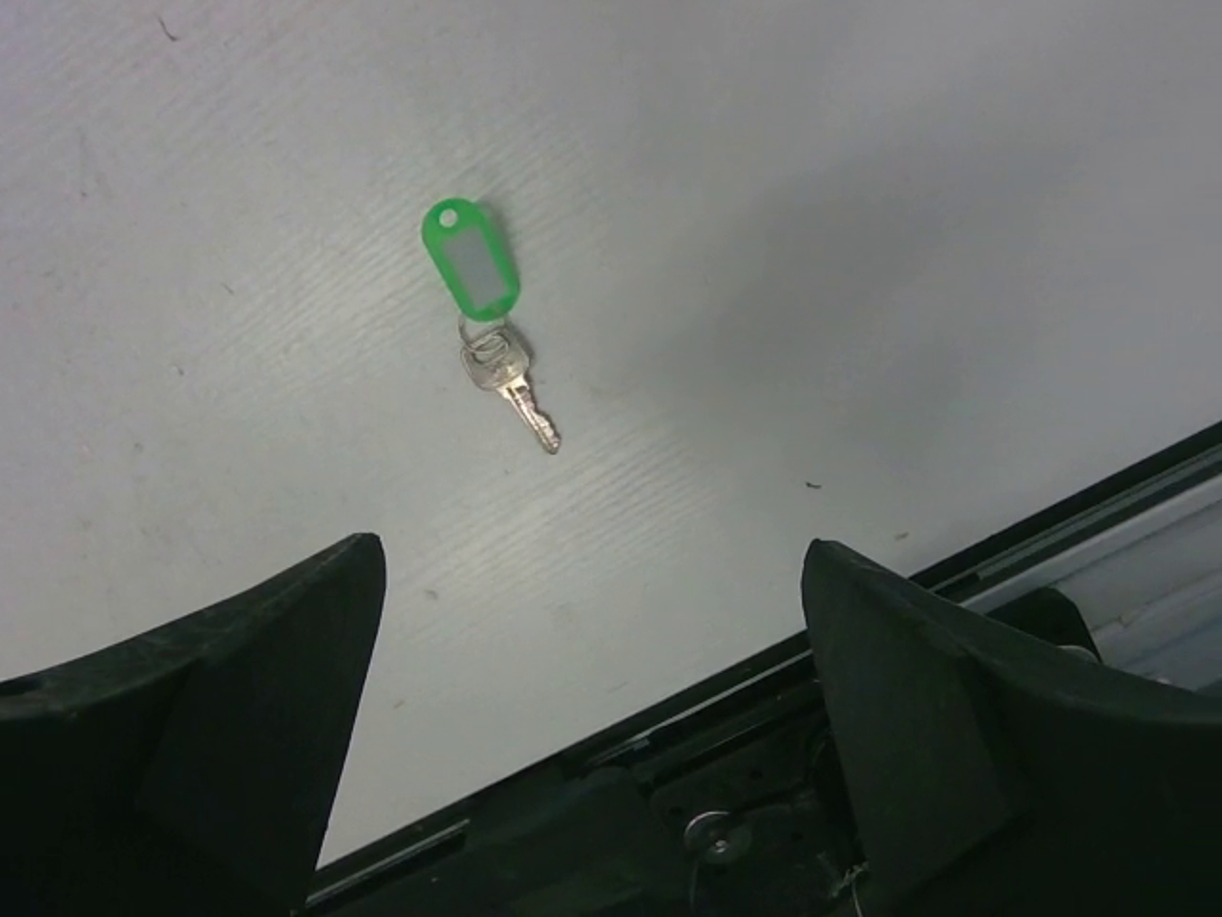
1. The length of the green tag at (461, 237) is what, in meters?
0.046 m.
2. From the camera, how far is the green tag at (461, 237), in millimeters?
That's 247 mm.
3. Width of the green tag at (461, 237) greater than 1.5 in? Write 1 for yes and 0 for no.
0
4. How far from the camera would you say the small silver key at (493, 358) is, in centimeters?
Roughly 28.1 cm from the viewpoint.
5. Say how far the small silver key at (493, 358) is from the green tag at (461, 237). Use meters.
Roughly 0.049 m.
